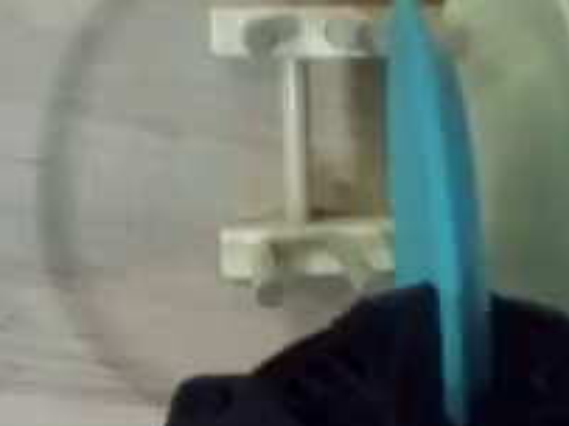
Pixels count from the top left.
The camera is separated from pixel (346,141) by 33 centimeters.
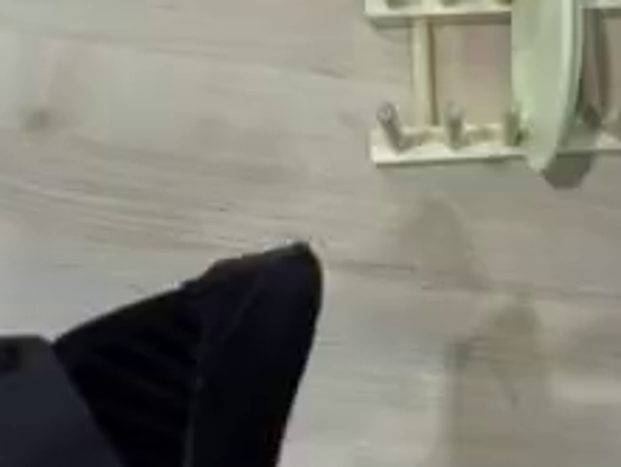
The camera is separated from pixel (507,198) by 47 centimeters.
